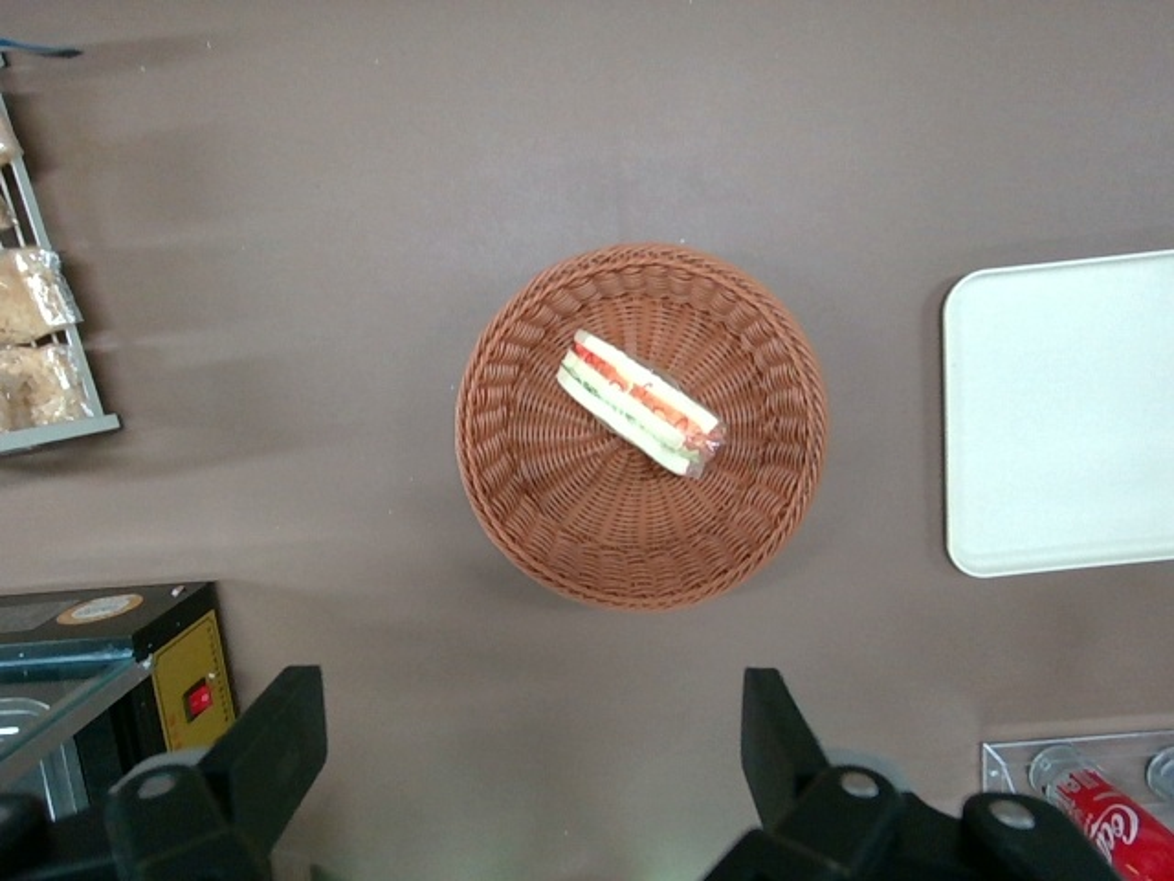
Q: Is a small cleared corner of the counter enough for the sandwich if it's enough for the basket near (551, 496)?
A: yes
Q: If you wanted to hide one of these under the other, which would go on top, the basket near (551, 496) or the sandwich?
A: the basket
